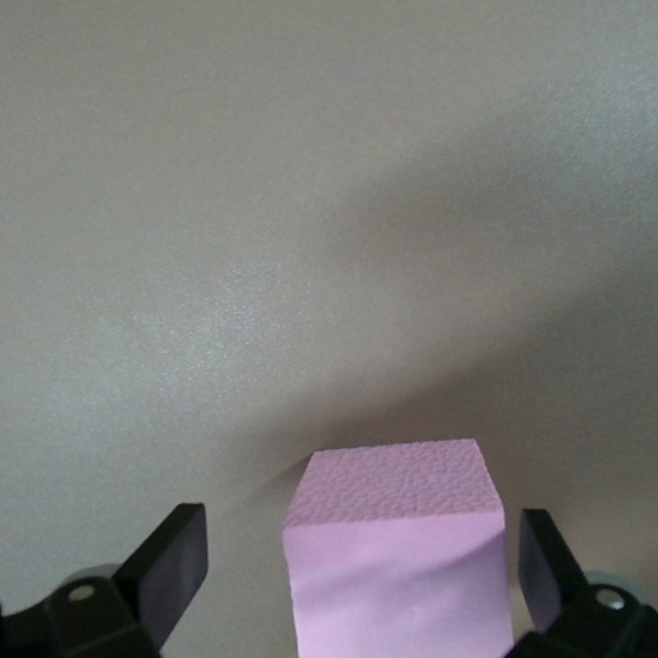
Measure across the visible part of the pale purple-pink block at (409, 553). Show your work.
Real size: about 5.5 cm
Endpoints: (287, 562), (503, 547)
Size in pixels = sqrt((503 - 287)^2 + (562 - 547)^2) = 217 px
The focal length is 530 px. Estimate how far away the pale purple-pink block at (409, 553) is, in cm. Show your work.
Depth = focal length * real size / size in pixels = 530 * 5.5 / 217 = 13.4 cm
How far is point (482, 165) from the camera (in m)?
0.18
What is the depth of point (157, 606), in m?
0.12
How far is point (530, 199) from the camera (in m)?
0.19
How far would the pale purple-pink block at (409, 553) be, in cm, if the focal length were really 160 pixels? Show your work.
Depth = focal length * real size / size in pixels = 160 * 5.5 / 217 = 4.1 cm
